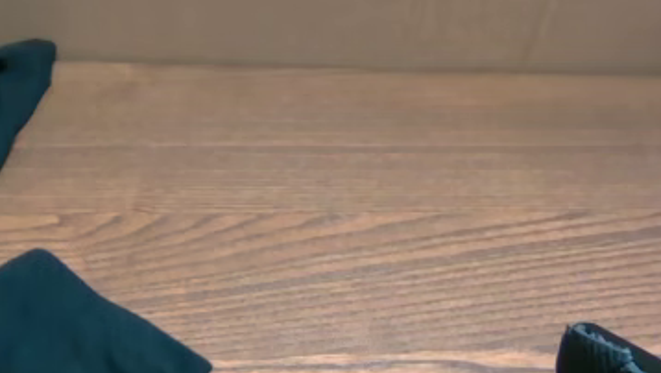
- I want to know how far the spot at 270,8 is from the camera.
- It's 58.2 centimetres away.
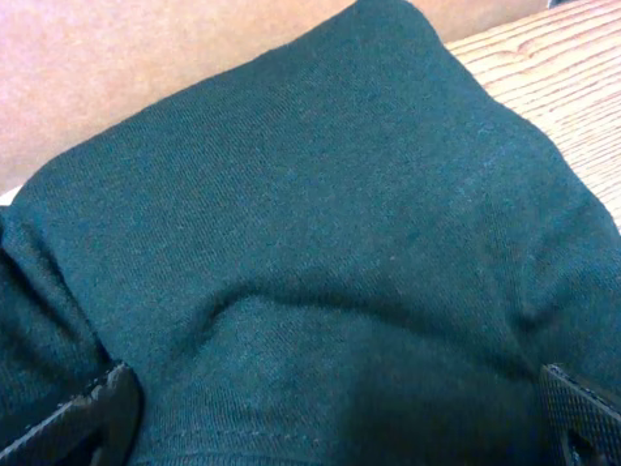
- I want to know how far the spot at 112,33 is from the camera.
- It's 20.7 centimetres away.
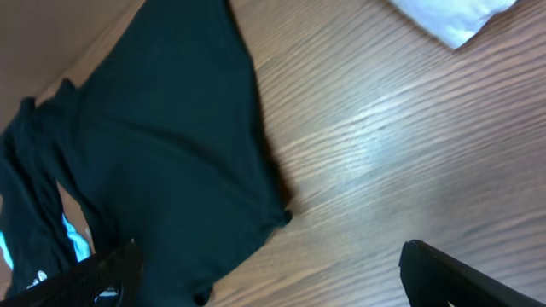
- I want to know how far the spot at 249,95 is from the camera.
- It's 39.7 centimetres away.
